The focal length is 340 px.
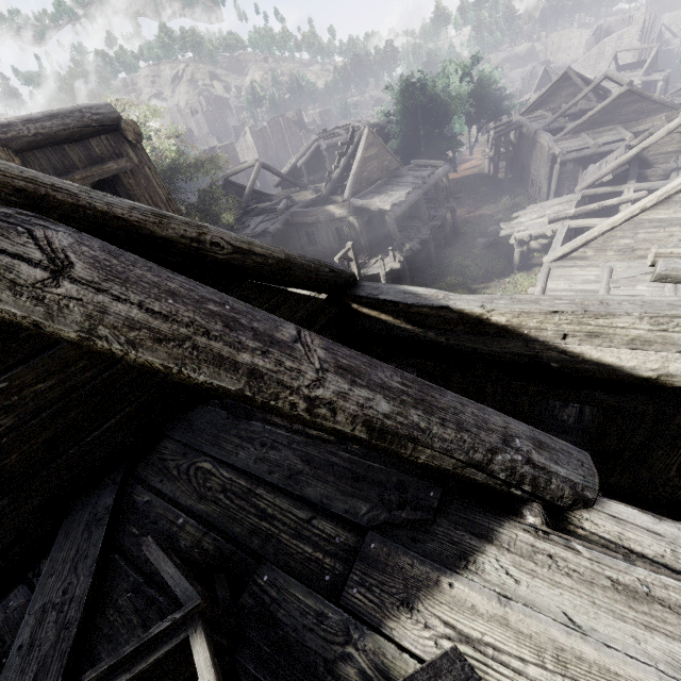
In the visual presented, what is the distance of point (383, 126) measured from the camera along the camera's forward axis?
1283 inches

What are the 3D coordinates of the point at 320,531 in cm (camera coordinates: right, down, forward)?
(-12, 113, 202)

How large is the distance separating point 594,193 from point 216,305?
2592cm

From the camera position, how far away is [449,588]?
5.34ft

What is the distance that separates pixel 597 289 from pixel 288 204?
19074mm

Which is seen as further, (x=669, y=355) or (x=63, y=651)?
(x=669, y=355)

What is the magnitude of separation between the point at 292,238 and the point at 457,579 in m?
22.6

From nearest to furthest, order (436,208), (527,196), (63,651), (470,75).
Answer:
(63,651)
(436,208)
(527,196)
(470,75)

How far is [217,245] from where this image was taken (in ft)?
10.4

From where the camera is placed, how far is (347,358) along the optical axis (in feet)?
5.09

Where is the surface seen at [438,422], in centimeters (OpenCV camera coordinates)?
(47, 39, 163)

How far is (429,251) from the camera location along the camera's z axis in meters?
23.1

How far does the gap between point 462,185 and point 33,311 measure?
47.0 metres

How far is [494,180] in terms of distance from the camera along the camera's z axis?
38.0 m

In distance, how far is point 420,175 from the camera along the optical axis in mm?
22500

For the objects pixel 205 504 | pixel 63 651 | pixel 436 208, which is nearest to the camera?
pixel 63 651

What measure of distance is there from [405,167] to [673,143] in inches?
627

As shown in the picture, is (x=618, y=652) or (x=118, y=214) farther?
(x=118, y=214)

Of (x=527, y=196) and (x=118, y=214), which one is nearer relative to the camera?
(x=118, y=214)

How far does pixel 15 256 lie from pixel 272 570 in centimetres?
179

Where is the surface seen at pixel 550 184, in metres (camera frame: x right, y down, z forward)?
(17.72, -13.15, 28.72)

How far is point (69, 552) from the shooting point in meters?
2.21

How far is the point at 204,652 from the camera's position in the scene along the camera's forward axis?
4.12 feet
